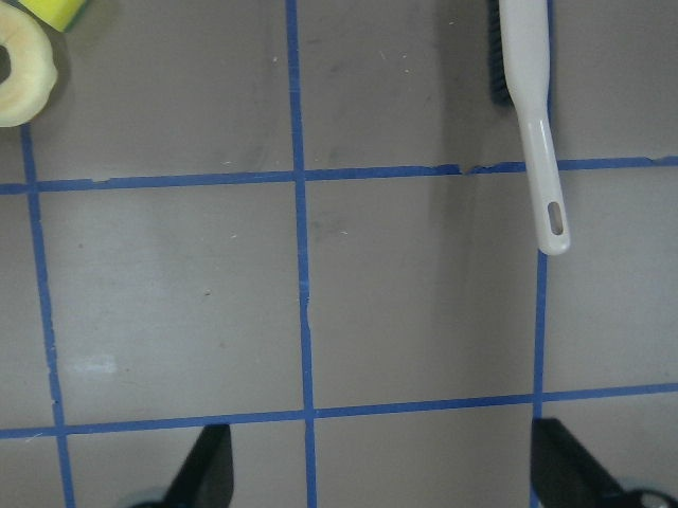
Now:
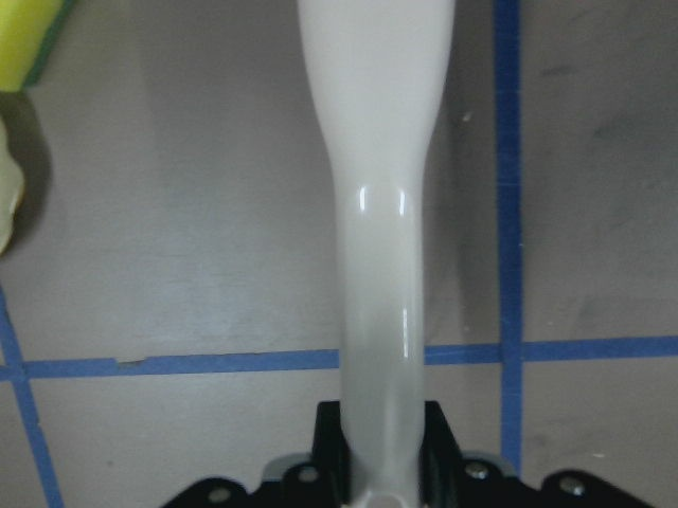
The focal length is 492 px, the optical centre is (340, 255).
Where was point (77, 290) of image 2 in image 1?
[74, 138]
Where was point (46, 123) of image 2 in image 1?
[69, 49]
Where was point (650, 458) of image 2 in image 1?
[370, 234]
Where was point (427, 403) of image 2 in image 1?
on the gripper
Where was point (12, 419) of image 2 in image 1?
[23, 218]
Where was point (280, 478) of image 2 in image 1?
on the gripper
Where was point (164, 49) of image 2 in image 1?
[133, 19]
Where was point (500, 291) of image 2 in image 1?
[292, 143]
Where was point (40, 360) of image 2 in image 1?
[47, 180]
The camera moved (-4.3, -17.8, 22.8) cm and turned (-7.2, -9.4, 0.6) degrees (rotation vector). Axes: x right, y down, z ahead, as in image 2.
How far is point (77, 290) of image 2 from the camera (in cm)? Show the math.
Same point in image 1: (74, 138)
Lens distortion: small
Without the rotation = (74, 138) rotated by (7.2, 9.4, -0.6) degrees = (162, 84)
Parallax in y = 84 - 290 = -206 px
Pixels from centre = 84 - 255 = -171 px
Depth = (focal length * move down - pixels from centre * move ahead) / parallax = (492 * (-17.8) - (-171) * 22.8) / (-206) = (-8757.6 - (-3898.8)) / (-206) = -4858.8 / (-206) = 23.6 cm
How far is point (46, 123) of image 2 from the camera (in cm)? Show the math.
Same point in image 1: (69, 49)
Lens distortion: small
Without the rotation = (69, 49) rotated by (7.2, 9.4, -0.6) degrees = (151, -7)
Parallax in y = -7 - 123 = -130 px
Pixels from centre = -7 - 255 = -262 px
Depth = (focal length * move down - pixels from centre * move ahead) / parallax = (492 * (-17.8) - (-262) * 22.8) / (-130) = (-8757.6 - (-5973.6)) / (-130) = -2784 / (-130) = 21.4 cm
